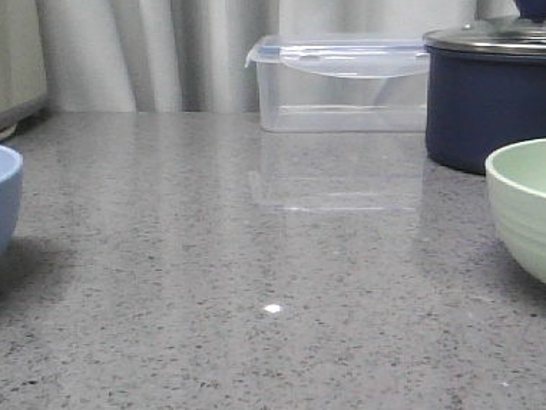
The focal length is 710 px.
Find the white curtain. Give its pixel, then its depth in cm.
(128, 32), 78.9 cm
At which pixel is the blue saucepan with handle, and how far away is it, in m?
(519, 76), 0.473 m
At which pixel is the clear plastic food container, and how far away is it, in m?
(354, 83), 0.816 m
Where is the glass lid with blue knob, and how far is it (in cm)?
(540, 29), 51.6 cm
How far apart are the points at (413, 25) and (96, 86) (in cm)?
33.8
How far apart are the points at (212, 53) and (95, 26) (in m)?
0.121
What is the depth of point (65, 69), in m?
0.732
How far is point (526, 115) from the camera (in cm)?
48.0
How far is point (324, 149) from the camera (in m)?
0.650
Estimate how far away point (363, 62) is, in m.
0.616
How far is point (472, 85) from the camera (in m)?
0.493
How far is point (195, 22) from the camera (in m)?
0.802
